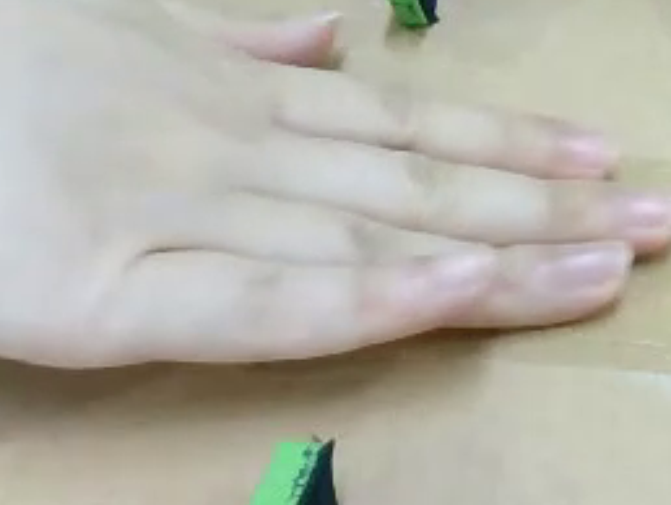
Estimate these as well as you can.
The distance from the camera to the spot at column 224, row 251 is 15.7 cm.
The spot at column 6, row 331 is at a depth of 14.7 cm.
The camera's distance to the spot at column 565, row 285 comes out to 16.3 cm.
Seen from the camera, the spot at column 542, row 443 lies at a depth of 15.1 cm.
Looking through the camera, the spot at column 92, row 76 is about 15.6 cm away.
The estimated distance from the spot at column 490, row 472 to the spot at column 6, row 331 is 8.1 cm.
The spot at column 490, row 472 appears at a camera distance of 14.6 cm.
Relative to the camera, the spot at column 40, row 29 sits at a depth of 15.4 cm.
